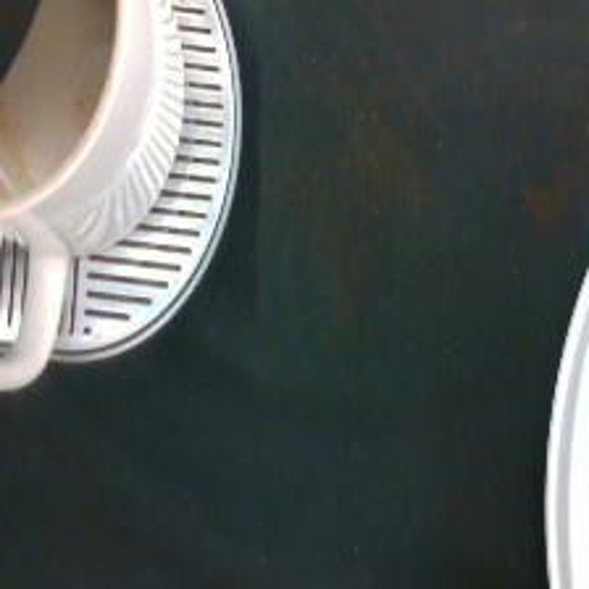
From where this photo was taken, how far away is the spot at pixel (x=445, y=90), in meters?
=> 0.326 m, roughly.
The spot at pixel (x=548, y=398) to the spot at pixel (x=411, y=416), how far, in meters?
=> 0.067 m
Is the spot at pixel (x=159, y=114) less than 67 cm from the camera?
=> yes
